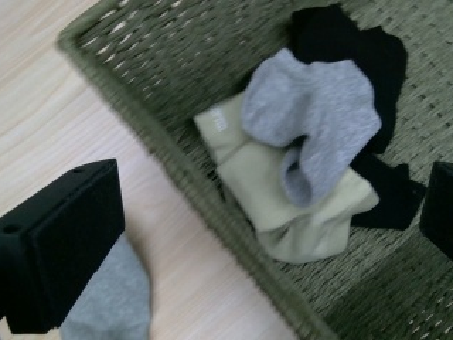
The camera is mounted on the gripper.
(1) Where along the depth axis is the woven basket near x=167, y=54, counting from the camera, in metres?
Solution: 0.202 metres
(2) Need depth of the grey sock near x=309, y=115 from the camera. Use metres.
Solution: 0.188 metres
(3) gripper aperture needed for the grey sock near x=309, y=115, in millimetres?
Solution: 77 millimetres
